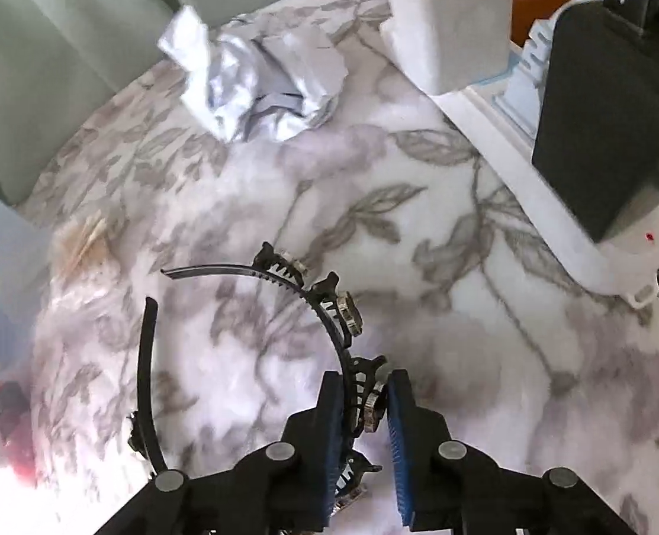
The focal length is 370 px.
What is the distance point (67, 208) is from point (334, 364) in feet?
1.234

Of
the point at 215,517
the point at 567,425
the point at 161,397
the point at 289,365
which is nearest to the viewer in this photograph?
the point at 215,517

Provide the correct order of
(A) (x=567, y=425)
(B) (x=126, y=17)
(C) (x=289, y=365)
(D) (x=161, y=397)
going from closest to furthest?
(A) (x=567, y=425), (C) (x=289, y=365), (D) (x=161, y=397), (B) (x=126, y=17)

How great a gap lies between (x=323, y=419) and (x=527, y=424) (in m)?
0.088

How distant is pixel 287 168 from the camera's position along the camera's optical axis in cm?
21.8

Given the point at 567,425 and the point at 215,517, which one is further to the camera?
the point at 567,425

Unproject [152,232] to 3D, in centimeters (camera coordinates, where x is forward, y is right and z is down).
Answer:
(24.7, -13.2, -2.7)

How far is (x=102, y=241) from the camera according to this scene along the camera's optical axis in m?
0.261

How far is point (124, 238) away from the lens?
0.854 ft

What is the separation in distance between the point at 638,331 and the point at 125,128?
47.9 cm

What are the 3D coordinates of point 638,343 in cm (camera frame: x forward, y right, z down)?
(11.1, 13.1, 3.1)

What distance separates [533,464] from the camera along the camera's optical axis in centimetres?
11.1

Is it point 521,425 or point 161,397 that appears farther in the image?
point 161,397

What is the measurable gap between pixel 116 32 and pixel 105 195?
197 millimetres

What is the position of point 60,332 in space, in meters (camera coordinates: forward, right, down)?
(0.259, -0.245, 0.054)

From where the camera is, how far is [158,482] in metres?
0.063

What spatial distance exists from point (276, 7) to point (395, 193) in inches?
12.67

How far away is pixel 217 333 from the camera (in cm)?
18.9

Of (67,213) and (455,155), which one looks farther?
(67,213)

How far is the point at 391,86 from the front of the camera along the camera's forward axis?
0.217 metres

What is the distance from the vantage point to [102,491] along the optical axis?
18.1cm

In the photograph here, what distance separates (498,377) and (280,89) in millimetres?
209

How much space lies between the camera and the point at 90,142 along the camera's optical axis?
38.6cm
